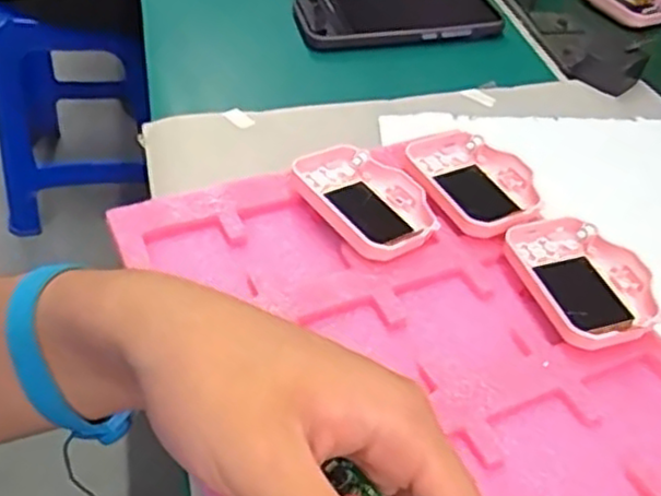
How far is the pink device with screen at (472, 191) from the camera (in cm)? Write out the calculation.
Endpoints: (418, 138), (503, 233)
Actual span ~ 7.6 cm
Span in the image = sqrt((503 - 418)**2 + (233 - 138)**2) = 127 px
Focal length ~ 750 px
Depth = focal length * actual span / span in the image = 750 * 7.6 / 127 = 44.9 cm
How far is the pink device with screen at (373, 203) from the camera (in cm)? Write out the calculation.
Endpoints: (320, 150), (417, 247)
Actual span ~ 7.8 cm
Span in the image = sqrt((417 - 320)**2 + (247 - 150)**2) = 137 px
Depth = focal length * actual span / span in the image = 750 * 7.8 / 137 = 42.7 cm
